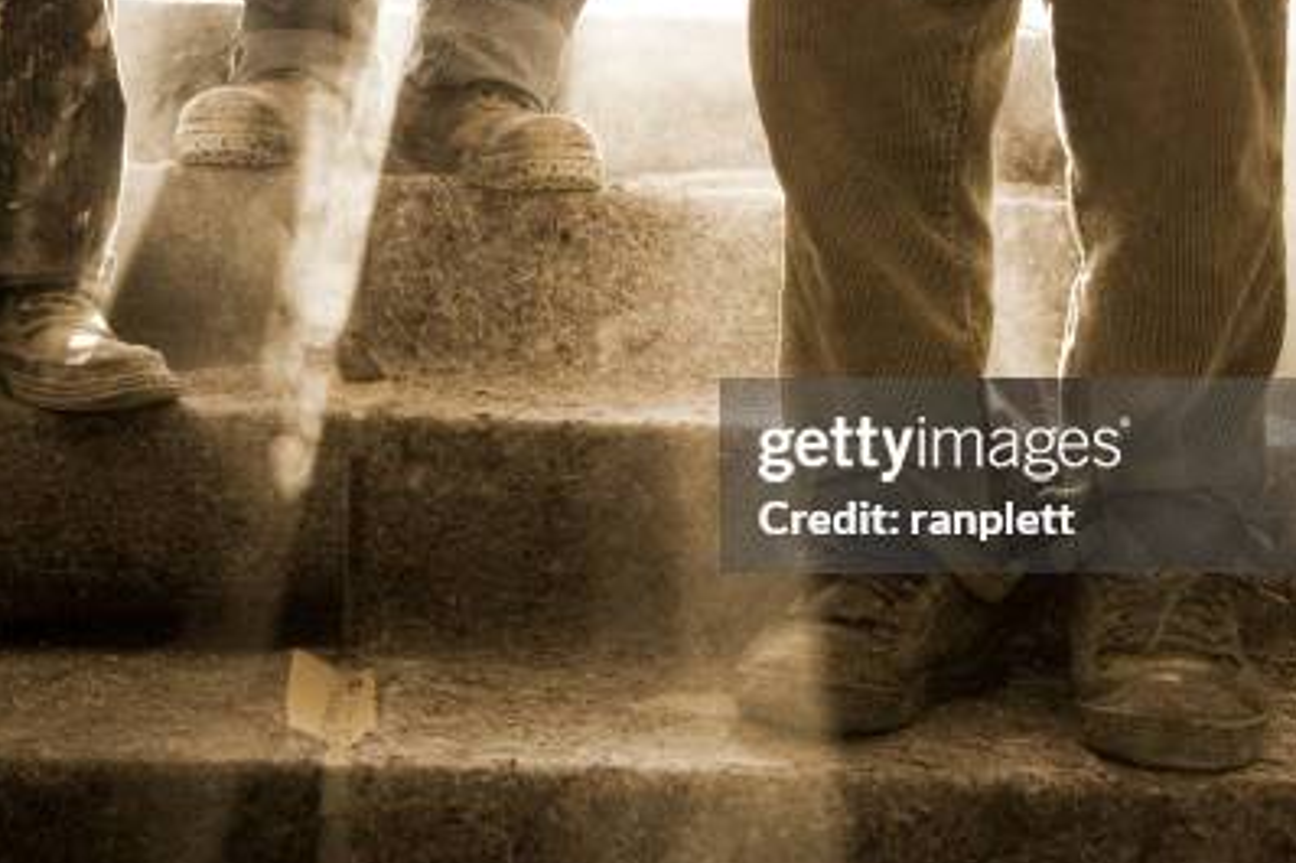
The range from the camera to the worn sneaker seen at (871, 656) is 1.17m.
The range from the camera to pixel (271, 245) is 1.51m.
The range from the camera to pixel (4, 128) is 1.43m.
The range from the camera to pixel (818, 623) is 1.19m.
